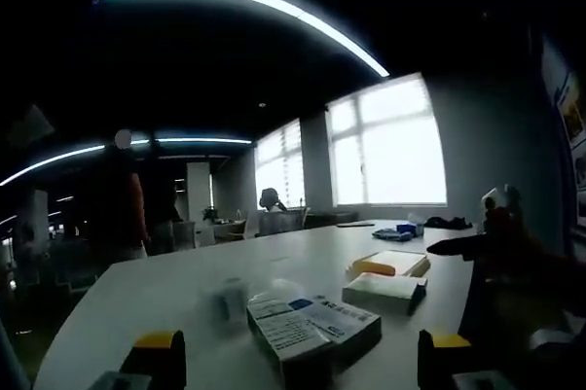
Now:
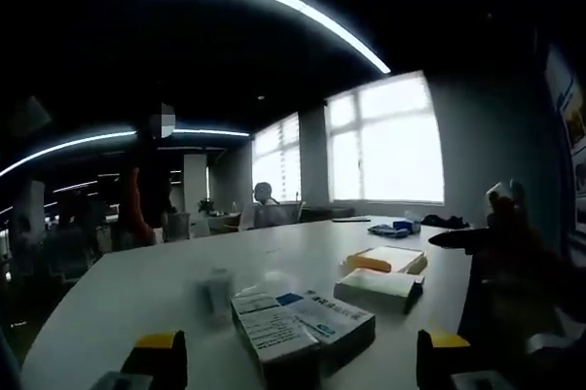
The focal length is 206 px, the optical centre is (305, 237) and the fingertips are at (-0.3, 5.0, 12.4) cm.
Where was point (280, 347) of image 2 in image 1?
[296, 347]
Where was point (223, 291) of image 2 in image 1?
[238, 298]
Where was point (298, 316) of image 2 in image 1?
[310, 319]
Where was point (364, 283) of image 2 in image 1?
[370, 287]
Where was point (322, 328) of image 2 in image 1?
[333, 329]
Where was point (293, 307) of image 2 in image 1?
[305, 312]
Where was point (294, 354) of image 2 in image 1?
[309, 353]
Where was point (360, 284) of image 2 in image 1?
[367, 288]
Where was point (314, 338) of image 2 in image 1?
[326, 339]
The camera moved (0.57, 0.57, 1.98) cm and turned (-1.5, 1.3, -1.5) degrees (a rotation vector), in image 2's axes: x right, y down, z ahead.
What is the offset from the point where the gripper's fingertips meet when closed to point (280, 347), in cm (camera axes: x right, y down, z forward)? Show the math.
Same point in image 1: (296, 347)
Lens distortion: too large to triangulate
Depth by eye ≈ 14.4 cm
Right of the camera ≈ -1.9 cm
Down from the camera ≈ 8.7 cm
From the fingertips = (right, down, depth) - fingertips = (-1.9, 8.7, 14.4) - (-0.3, 5.0, 12.4) = (-1.6, 3.7, 2.0) cm
Between the fingers? no
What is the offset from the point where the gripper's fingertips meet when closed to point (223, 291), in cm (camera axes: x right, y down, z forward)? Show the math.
Same point in image 1: (238, 298)
Lens distortion: small
Without the rotation = (238, 298) rotated by (1.5, -1.3, 1.5) degrees = (232, 291)
Shift in x = 232 - 223 = 9 px, too small to triangulate
Depth by eye ≈ 26.3 cm
Right of the camera ≈ -11.4 cm
Down from the camera ≈ 7.5 cm
From the fingertips = (right, down, depth) - fingertips = (-11.4, 7.5, 26.3) - (-0.3, 5.0, 12.4) = (-11.1, 2.5, 13.9) cm
Between the fingers? no
